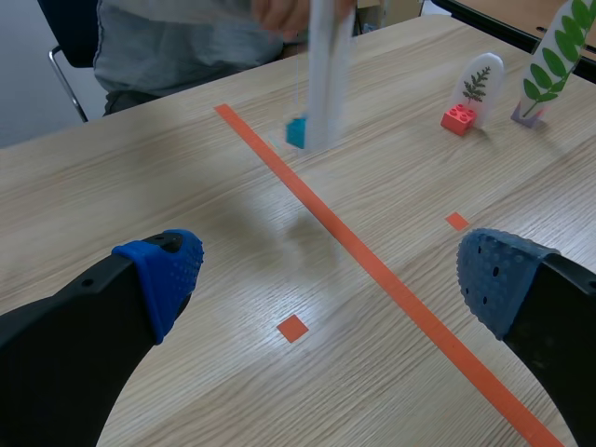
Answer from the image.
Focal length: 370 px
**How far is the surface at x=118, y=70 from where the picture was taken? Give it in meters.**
0.613

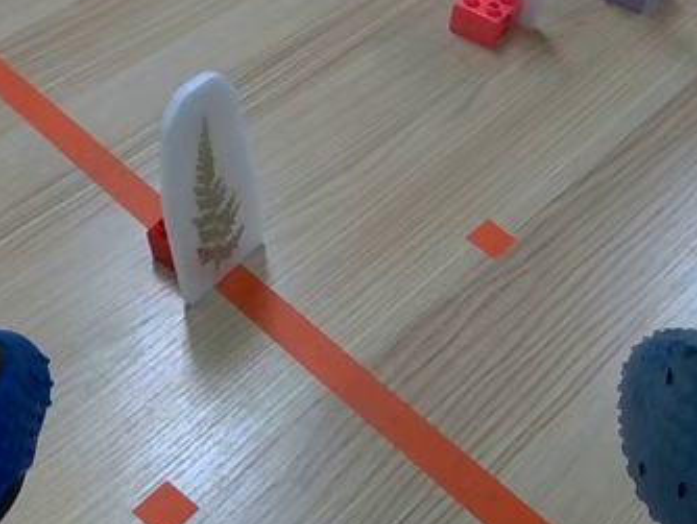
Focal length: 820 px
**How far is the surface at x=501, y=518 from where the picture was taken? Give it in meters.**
0.344

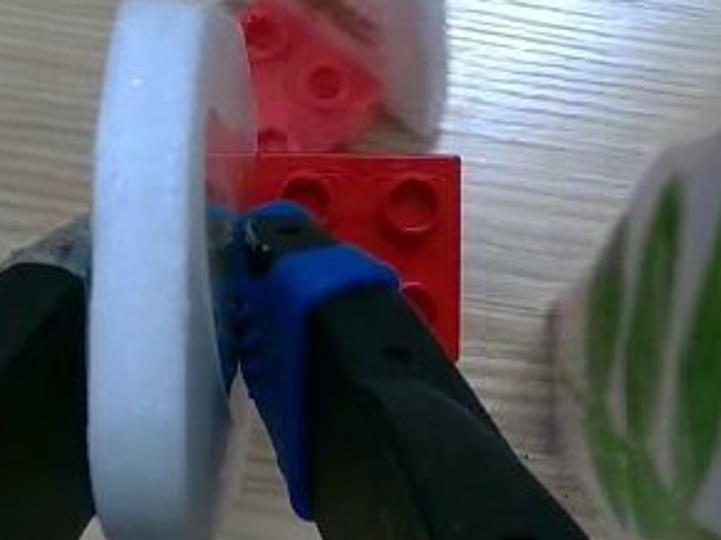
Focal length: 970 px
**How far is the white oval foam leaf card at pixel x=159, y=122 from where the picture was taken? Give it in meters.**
0.090

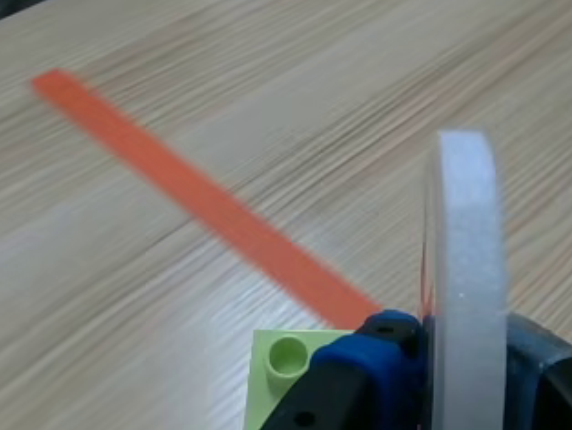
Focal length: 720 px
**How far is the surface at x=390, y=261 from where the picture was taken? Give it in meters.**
0.295

